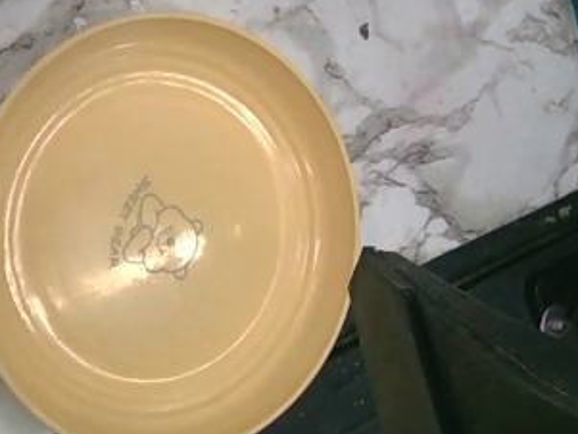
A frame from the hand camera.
- sensor-to-spot at 290,35 distance (m): 0.402
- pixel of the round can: not in the image
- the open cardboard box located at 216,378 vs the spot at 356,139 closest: open cardboard box not found
